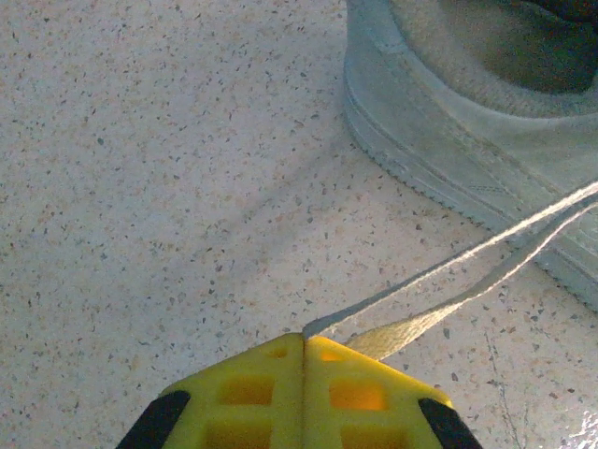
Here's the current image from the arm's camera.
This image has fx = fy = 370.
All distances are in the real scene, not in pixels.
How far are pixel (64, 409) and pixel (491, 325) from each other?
22cm
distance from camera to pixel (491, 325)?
16cm
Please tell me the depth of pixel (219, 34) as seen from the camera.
21cm
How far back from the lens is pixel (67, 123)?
22cm
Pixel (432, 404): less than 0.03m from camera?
no
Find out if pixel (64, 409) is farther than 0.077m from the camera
yes
